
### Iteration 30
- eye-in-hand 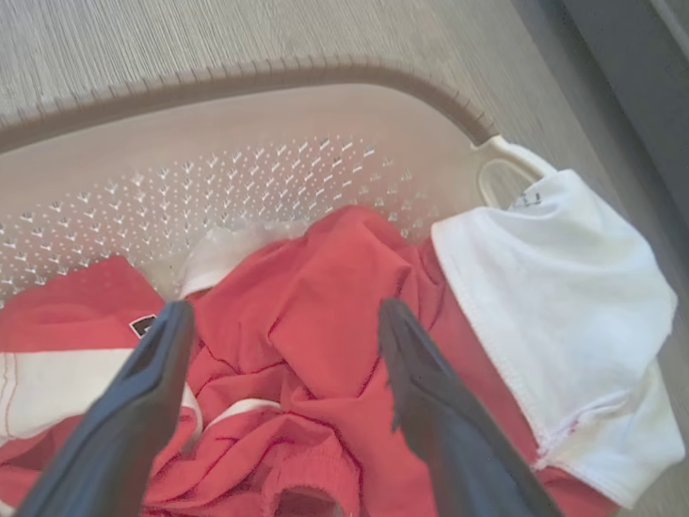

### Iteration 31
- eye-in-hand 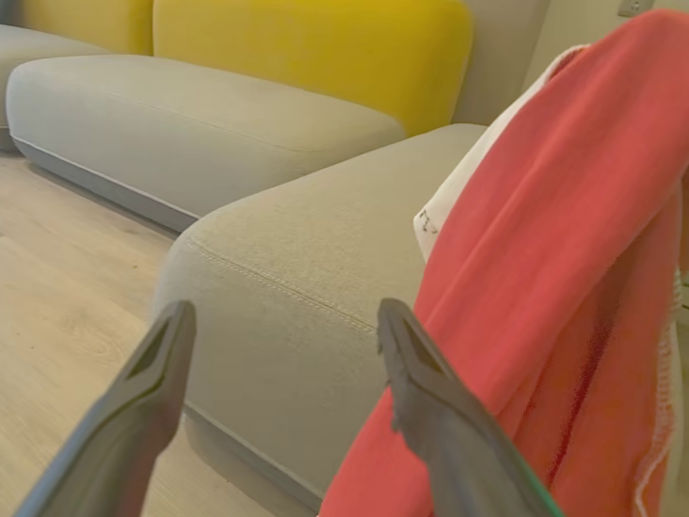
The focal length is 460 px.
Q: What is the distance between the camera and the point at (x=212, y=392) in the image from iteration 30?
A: 0.234 meters
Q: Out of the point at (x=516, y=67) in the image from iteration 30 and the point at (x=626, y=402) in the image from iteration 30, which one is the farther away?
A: the point at (x=516, y=67) in the image from iteration 30
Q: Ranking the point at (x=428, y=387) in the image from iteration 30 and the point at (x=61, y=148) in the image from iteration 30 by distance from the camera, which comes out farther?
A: the point at (x=61, y=148) in the image from iteration 30
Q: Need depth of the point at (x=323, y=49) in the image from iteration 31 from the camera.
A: 1.434 meters
